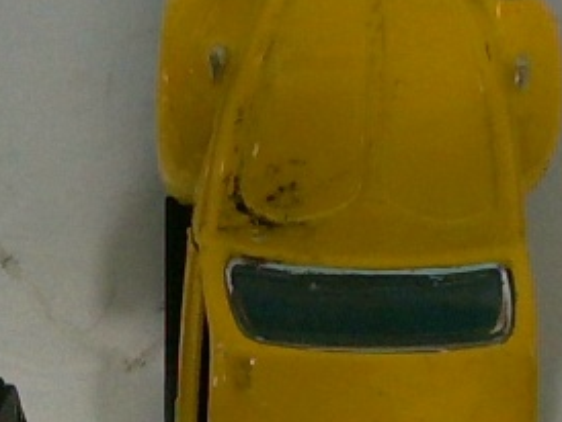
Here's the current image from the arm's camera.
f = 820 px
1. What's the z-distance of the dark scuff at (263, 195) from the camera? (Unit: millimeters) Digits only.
82
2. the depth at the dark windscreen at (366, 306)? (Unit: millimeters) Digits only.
81
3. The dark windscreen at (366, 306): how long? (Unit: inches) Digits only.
1
